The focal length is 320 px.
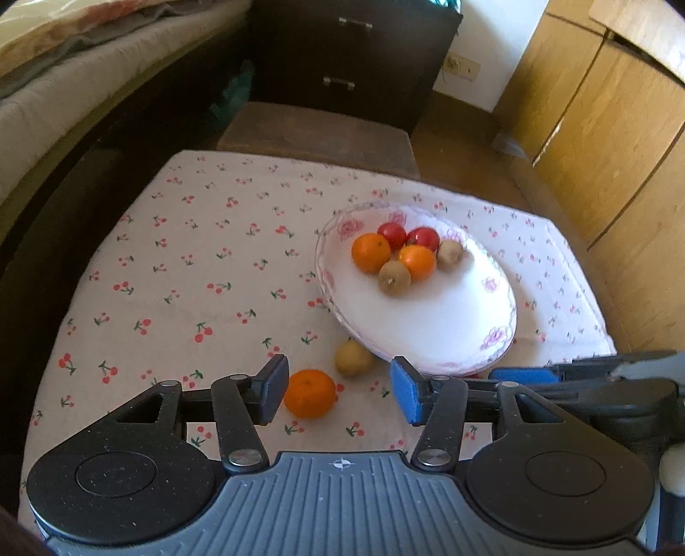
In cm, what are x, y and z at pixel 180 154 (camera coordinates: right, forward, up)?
(-20.6, 34.5, 17.3)

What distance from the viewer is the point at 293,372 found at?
215 mm

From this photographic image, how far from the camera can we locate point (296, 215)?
0.318 m

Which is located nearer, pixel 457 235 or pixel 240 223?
pixel 240 223

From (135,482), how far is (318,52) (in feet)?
3.192

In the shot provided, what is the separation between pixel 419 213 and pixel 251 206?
0.173m

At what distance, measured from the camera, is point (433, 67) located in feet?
2.449

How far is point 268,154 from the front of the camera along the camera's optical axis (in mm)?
377

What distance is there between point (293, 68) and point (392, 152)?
579 mm

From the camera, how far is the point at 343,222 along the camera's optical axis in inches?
11.10

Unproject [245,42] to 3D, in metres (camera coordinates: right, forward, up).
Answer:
(-0.255, 0.632, 0.654)

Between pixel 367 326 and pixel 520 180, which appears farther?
pixel 520 180

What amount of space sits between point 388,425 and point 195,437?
0.129m

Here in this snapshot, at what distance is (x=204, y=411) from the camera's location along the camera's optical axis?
0.287ft

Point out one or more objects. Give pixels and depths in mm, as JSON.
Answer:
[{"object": "kiwi", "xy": [353, 357], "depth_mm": 213}, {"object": "cherry-print cloth", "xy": [193, 257], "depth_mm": 250}, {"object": "loose orange", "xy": [311, 394], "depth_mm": 185}, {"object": "white flowered plate", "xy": [428, 317], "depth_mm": 268}, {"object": "dark drawer cabinet", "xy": [343, 56], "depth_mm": 729}, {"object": "brown stool", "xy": [317, 137], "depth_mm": 414}]

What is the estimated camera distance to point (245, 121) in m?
0.404

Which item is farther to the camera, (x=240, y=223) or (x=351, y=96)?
(x=351, y=96)

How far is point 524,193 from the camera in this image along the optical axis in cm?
101.7
